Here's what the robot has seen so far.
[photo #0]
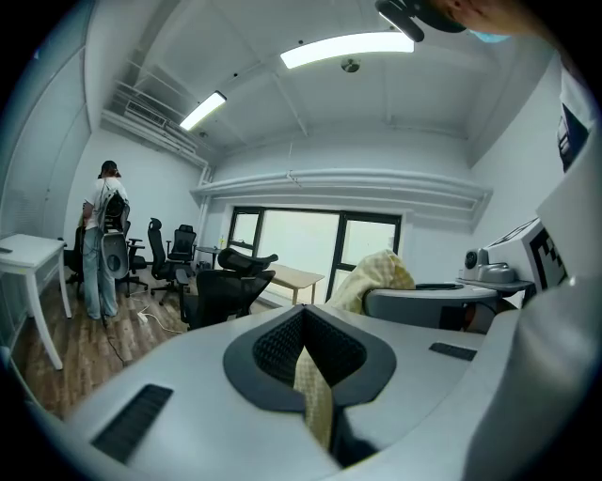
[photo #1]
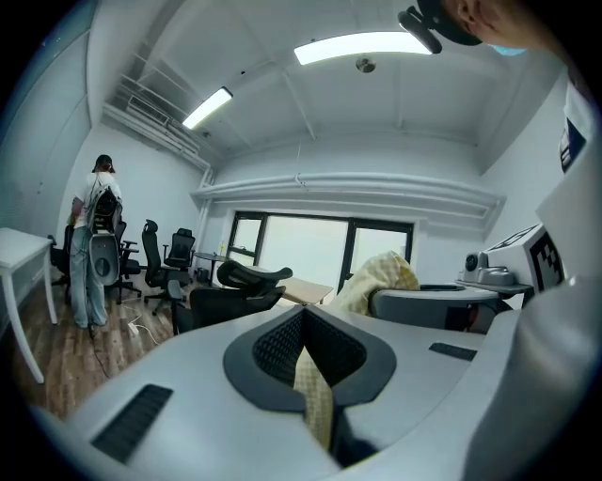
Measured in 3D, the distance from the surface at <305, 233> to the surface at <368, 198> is 1.25 meters.
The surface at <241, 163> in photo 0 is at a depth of 3.11 meters.
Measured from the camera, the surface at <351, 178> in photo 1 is 1.55 meters away.
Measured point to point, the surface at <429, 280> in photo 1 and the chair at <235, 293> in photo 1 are 2.22 meters apart.
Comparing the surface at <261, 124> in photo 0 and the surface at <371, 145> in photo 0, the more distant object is the surface at <261, 124> in photo 0.
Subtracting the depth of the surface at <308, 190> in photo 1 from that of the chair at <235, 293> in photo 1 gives -1.50 meters.
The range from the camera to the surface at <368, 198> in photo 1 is 1.95 meters.
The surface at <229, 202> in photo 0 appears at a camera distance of 3.24 meters.
